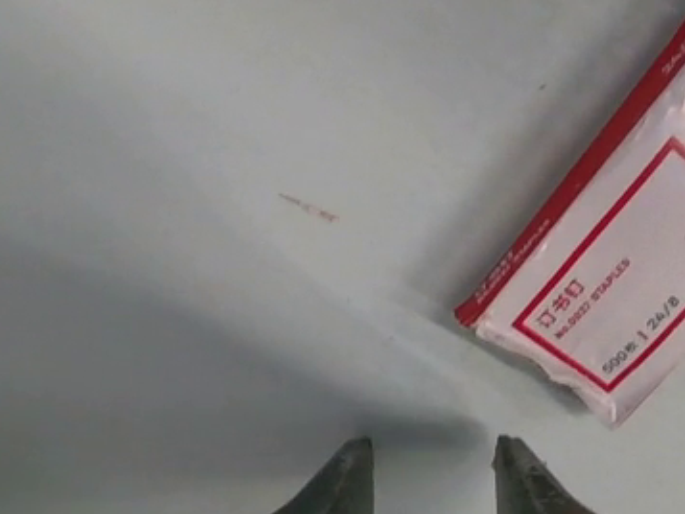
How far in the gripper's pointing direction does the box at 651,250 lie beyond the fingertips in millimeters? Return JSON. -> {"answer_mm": 15}
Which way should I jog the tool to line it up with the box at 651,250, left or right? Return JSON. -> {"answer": "right"}
